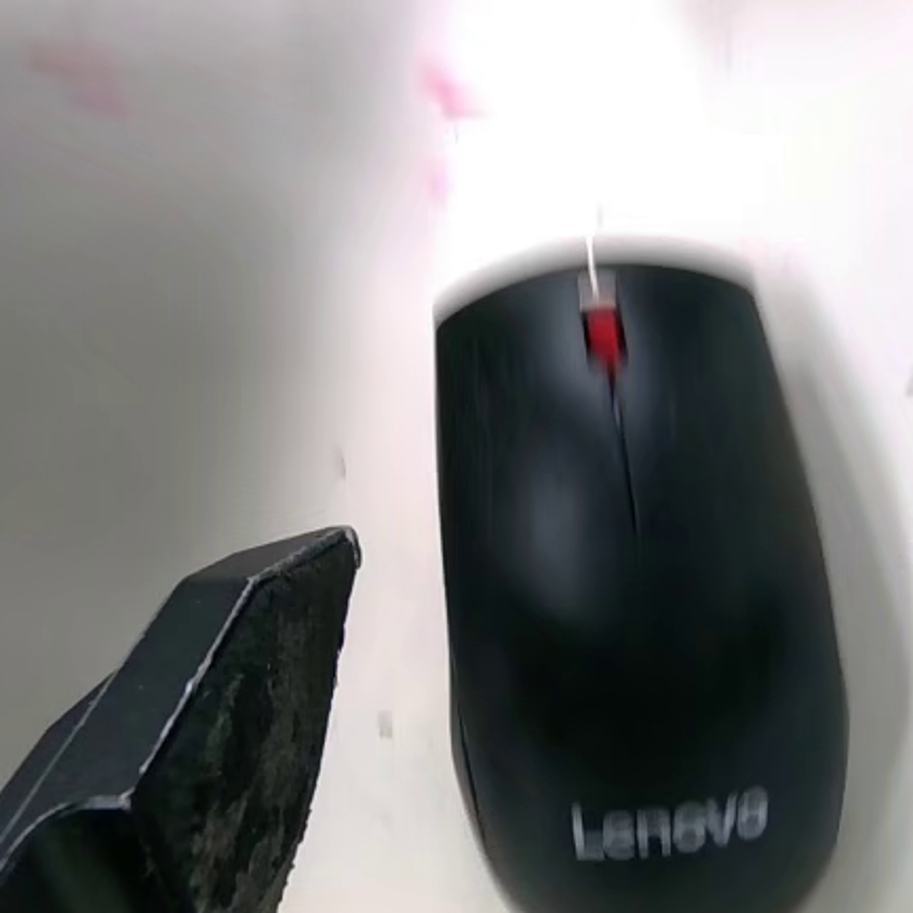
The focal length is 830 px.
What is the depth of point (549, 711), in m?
0.11
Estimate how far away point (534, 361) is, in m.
0.13
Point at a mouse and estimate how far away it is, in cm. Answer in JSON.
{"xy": [648, 690], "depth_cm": 10.9}
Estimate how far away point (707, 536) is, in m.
0.12
